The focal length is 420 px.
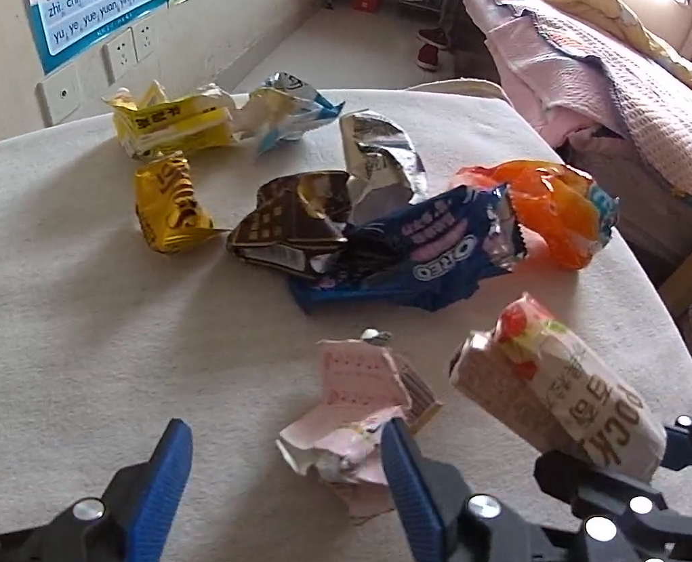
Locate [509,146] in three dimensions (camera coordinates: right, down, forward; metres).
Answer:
(0.154, -0.126, 0.354)

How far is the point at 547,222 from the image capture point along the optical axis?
0.226m

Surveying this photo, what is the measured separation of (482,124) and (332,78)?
3.859ft

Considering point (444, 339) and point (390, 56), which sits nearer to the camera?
point (444, 339)

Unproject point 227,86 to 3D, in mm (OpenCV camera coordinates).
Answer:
(-352, -624, 1177)

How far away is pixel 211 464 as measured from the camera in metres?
0.154

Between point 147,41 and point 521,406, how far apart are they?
3.075 ft

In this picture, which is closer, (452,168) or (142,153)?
(142,153)

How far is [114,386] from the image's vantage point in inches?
6.53

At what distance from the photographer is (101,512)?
0.060 m

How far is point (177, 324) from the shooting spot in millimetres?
191

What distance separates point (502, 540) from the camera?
6.4cm

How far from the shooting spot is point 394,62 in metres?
1.579

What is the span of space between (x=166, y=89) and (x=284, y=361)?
92.7 centimetres

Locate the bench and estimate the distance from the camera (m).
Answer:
(54,316), 0.180 m

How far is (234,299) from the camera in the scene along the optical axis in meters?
0.206

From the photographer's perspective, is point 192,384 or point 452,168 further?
point 452,168

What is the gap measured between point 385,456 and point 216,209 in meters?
0.185
